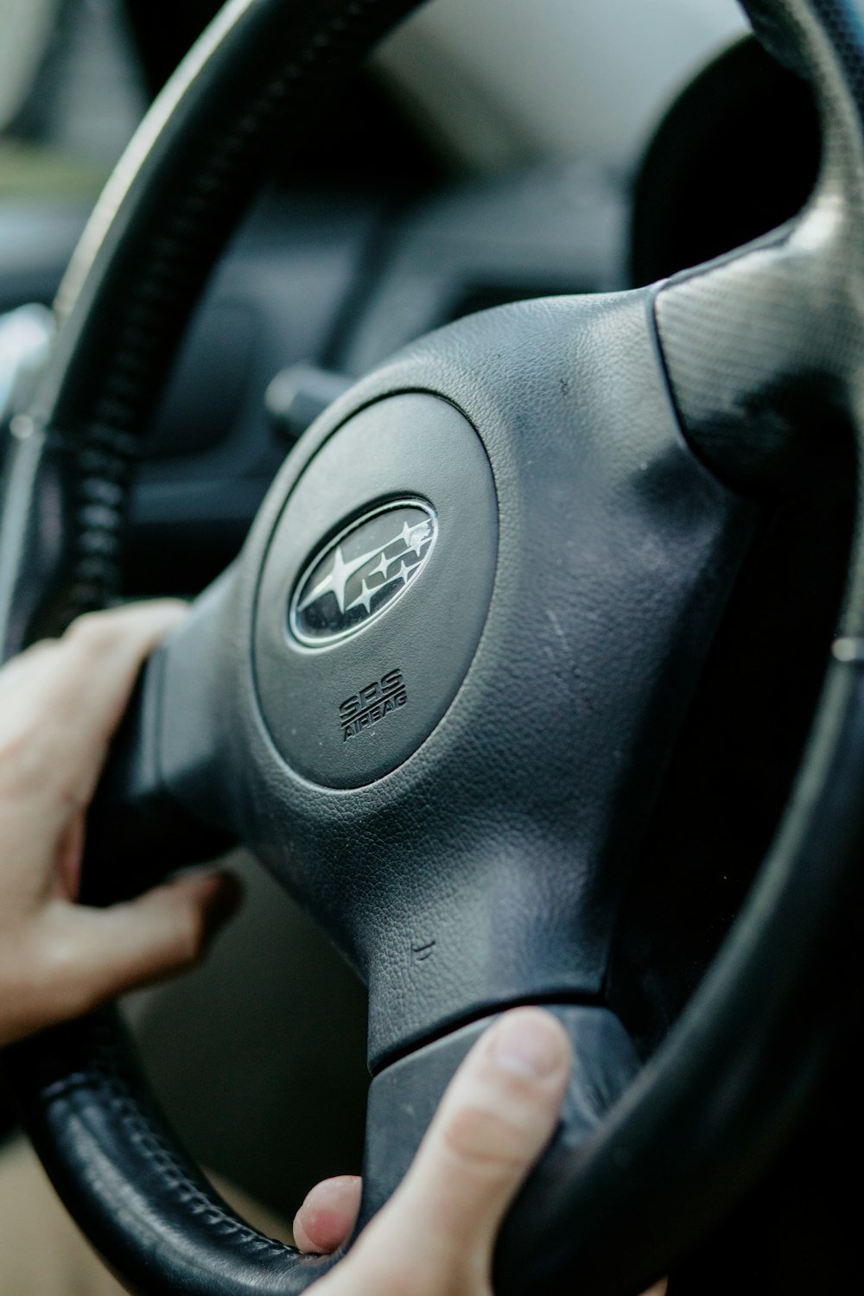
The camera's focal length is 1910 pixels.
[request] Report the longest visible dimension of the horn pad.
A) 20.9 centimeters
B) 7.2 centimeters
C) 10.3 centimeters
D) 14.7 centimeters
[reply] C
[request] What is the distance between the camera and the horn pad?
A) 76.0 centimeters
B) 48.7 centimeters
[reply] B
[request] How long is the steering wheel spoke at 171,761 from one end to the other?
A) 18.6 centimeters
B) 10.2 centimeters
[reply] B
